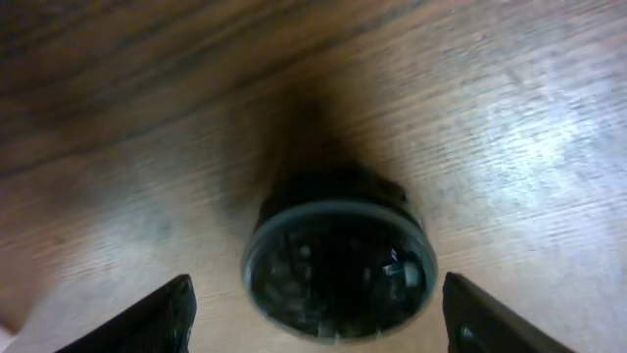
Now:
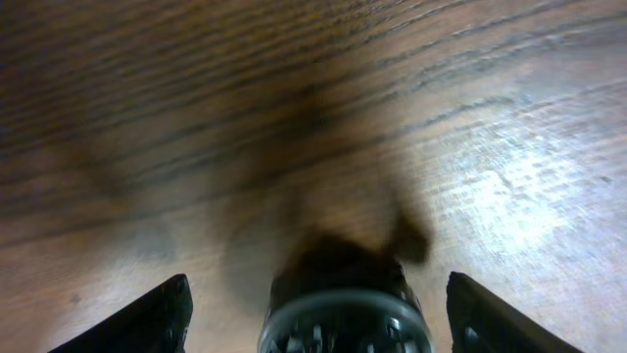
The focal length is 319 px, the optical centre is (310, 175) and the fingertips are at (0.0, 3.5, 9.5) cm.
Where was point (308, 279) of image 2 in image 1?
[296, 189]
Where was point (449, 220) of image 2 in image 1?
[447, 130]
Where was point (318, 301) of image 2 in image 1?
[308, 211]
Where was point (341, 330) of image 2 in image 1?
[330, 245]
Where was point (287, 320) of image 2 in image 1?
[272, 232]
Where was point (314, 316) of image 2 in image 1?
[303, 230]
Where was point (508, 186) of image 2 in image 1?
[518, 84]
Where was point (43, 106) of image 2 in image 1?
out of view
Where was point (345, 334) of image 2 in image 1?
[335, 249]
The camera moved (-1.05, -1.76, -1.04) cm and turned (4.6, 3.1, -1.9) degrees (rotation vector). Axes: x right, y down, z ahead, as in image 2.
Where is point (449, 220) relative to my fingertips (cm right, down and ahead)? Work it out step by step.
Same point in image 1: (447, 130)
Lens distortion: small
Corrected for the turn = (447, 130) rotated by (-4.6, -3.1, 1.9) degrees = (427, 161)
Shift in y = 161 - 220 = -59 px
Pixels from centre = 161 - 175 = -14 px
Depth = (focal length × move down - pixels from centre × move ahead) / shift = (319 × (-1.76) - (-14) × (-1.04)) / (-59) = (-561.44 - 14.56) / (-59) = -576 / (-59) = 9.8 cm
Right of the camera = (x - centre x) × depth / focal length = (449 - 310) × 9.8 / 319 = 4.3 cm
Down from the camera = (y - centre y) × depth / focal length = (220 - 175) × 9.8 / 319 = 1.4 cm
Offset = (right, down, depth) - fingertips = (4.3, 1.4, 9.8) - (0.0, 3.5, 9.5) = (4.3, -2.1, 0.3) cm
Would closing now pinch that exact spot? no
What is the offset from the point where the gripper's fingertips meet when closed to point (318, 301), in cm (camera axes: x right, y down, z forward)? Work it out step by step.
Same point in image 1: (308, 211)
Lens distortion: small
Corrected for the turn = (308, 211) rotated by (-4.6, -3.1, 1.9) degrees = (289, 237)
Shift in y = 237 - 301 = -64 px
Pixels from centre = 237 - 175 = 62 px
Depth = (focal length × move down - pixels from centre × move ahead) / shift = (319 × (-1.76) - 62 × (-1.04)) / (-64) = (-561.44 - (-64.48)) / (-64) = -496.96 / (-64) = 7.8 cm
Right of the camera = (x - centre x) × depth / focal length = (318 - 310) × 7.8 / 319 = 0.2 cm
Down from the camera = (y - centre y) × depth / focal length = (301 - 175) × 7.8 / 319 = 3.1 cm
Offset = (right, down, depth) - fingertips = (0.2, 3.1, 7.8) - (0.0, 3.5, 9.5) = (0.2, -0.4, -1.7) cm
Would closing now pinch that exact spot? maybe
